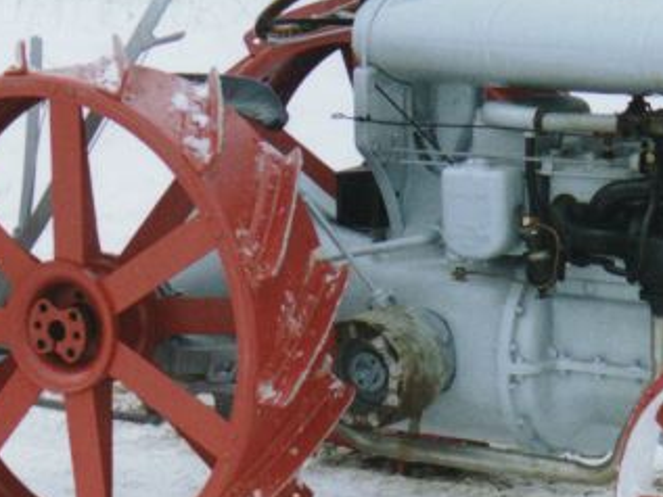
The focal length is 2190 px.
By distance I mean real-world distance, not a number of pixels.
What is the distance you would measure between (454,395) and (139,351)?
0.77 metres

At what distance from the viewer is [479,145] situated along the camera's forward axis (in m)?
5.15

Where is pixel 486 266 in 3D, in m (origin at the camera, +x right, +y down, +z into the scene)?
(0.36, 0.04, 5.07)

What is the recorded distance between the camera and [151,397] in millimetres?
4677

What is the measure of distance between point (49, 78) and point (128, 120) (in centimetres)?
23

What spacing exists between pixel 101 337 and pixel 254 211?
0.45 metres

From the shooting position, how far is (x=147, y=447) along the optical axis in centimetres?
605

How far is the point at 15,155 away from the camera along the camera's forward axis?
9567 mm

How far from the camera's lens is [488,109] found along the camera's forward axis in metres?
5.08

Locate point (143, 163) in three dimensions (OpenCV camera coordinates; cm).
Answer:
(-80, -36, 927)

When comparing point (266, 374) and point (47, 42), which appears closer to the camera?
point (266, 374)

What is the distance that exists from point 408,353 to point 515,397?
0.28m

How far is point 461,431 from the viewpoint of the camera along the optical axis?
17.0ft

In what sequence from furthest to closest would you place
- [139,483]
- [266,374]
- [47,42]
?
[47,42] → [139,483] → [266,374]

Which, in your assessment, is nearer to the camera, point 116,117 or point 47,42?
point 116,117

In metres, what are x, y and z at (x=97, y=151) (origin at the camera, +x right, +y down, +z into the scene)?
(-0.99, -0.41, 9.30)

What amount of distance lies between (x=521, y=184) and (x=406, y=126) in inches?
13.0

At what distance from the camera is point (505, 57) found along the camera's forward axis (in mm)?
4811

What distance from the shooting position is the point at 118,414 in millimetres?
5267

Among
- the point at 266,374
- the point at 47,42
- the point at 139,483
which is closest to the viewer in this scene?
the point at 266,374

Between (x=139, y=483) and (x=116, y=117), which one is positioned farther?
(x=139, y=483)

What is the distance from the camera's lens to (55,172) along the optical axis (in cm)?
473

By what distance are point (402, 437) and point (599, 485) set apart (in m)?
0.71
